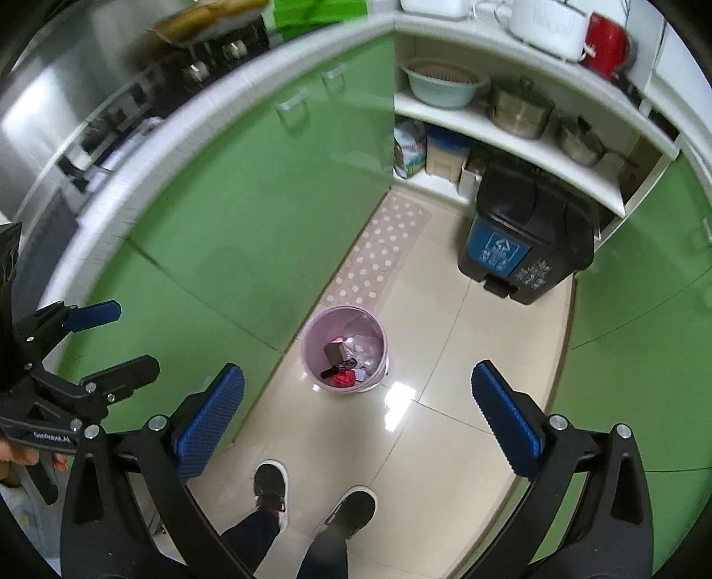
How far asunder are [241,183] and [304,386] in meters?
0.683

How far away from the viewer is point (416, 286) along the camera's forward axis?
0.985m

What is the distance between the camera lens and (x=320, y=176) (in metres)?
0.606

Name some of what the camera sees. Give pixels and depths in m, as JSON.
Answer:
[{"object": "beige tiled floor", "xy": [445, 446], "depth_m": 0.743}]

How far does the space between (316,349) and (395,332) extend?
0.318m

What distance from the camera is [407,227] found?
43.19 inches

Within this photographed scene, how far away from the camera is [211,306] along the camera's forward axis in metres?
0.456

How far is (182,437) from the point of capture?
6.1 cm

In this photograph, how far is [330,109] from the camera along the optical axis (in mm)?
499

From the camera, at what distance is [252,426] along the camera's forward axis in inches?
31.88

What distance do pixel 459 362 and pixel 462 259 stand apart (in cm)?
37.1

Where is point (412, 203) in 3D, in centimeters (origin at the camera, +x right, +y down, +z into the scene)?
(24.7, -37.2, 114.7)

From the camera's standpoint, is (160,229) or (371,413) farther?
(371,413)

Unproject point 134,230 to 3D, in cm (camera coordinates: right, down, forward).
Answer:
(-27.1, -7.0, 24.8)

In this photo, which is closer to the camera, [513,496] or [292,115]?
[292,115]

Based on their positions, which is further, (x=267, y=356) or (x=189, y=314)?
(x=267, y=356)

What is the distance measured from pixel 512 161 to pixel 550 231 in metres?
0.310

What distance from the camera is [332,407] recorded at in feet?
2.713
